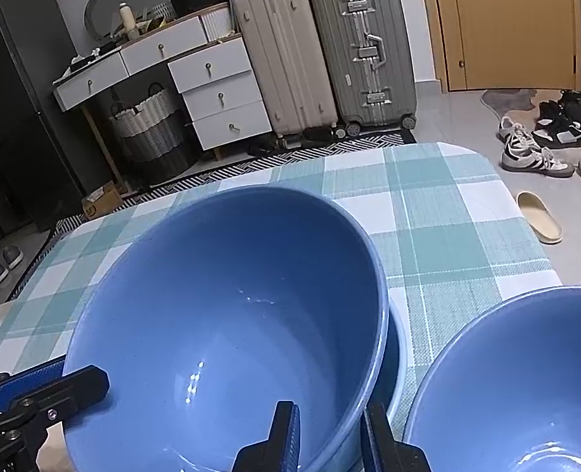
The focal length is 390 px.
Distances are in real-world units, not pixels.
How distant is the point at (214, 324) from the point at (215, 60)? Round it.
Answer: 178 centimeters
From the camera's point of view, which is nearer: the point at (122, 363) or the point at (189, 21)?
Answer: the point at (122, 363)
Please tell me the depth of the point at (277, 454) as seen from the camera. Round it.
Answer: 9 centimeters
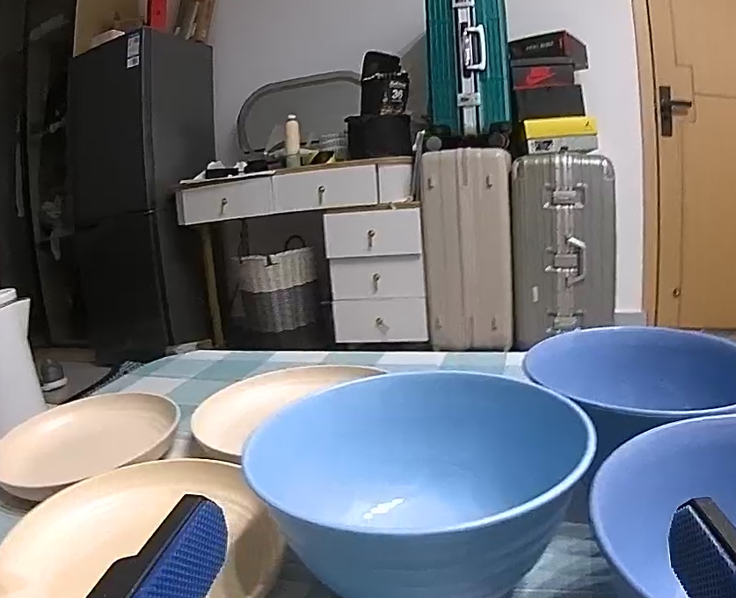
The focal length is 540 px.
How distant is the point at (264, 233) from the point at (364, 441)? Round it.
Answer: 216 centimeters
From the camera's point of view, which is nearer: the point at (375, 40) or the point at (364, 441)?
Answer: the point at (364, 441)
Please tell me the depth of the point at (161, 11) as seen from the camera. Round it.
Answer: 245 centimeters
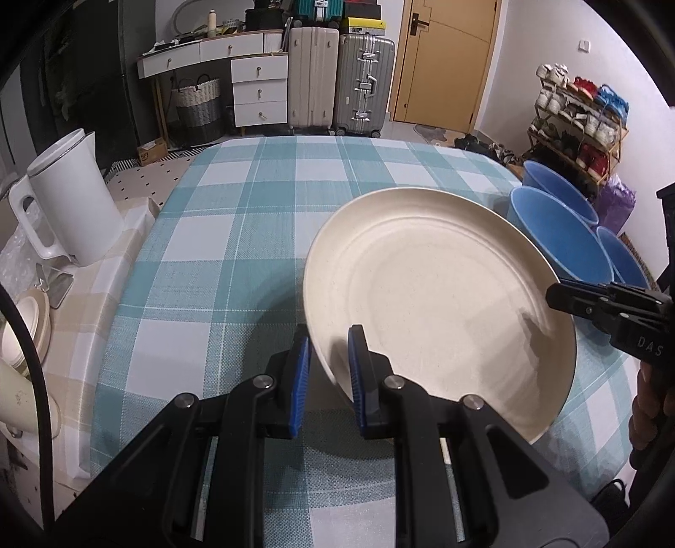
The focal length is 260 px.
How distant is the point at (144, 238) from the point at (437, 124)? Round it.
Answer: 286 centimeters
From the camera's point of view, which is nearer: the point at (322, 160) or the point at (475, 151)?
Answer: the point at (322, 160)
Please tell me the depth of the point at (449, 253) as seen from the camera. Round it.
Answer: 19 centimeters
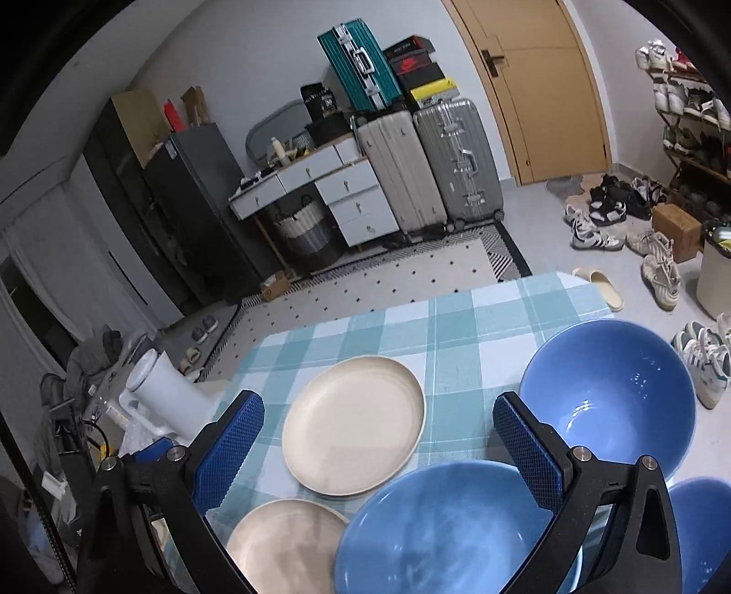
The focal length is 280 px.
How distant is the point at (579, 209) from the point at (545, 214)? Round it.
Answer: 26 centimeters
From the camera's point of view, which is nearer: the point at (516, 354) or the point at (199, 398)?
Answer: the point at (516, 354)
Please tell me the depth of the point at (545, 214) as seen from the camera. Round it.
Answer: 147 centimeters
